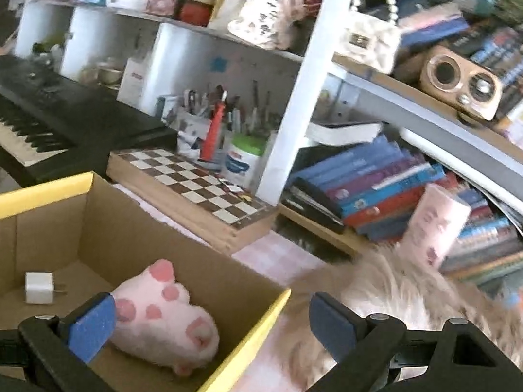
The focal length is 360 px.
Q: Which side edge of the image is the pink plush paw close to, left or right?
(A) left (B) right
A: (A) left
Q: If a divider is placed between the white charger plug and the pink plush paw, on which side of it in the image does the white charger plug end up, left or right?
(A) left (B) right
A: (A) left
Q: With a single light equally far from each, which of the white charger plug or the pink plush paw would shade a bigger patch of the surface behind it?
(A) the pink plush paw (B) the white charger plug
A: (A) the pink plush paw
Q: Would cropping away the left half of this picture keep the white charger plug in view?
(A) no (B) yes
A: (A) no
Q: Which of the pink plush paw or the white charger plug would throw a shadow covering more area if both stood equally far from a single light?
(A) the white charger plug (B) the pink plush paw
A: (B) the pink plush paw
